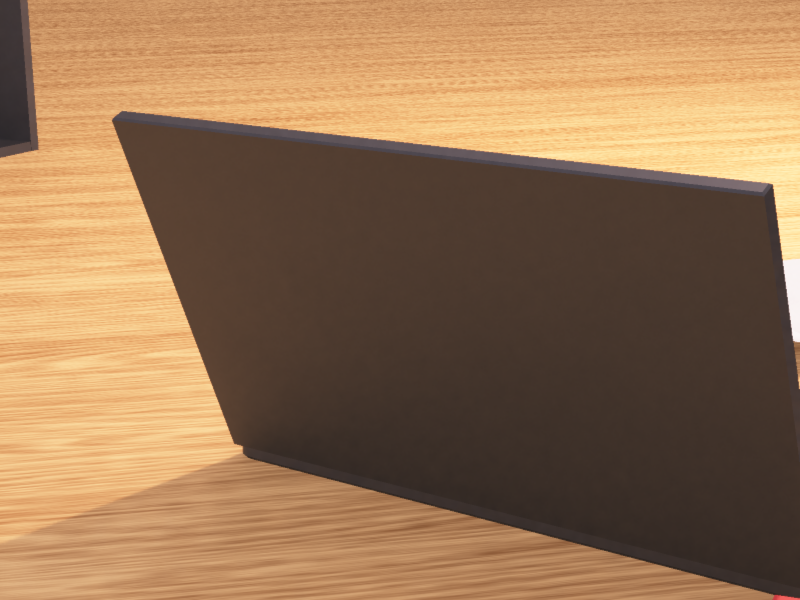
the laptop at (494, 334) camera depth: 70cm
nearer the camera, point (108, 151) or point (211, 232): point (211, 232)
deeper object, point (547, 598) vs point (799, 291): point (799, 291)
depth at point (356, 426): 79cm
depth to point (759, 235): 59cm
point (211, 232) to point (356, 426) straight line: 12cm
the laptop at (494, 334) / point (759, 235) distance: 15cm
point (319, 519) z-depth: 78cm
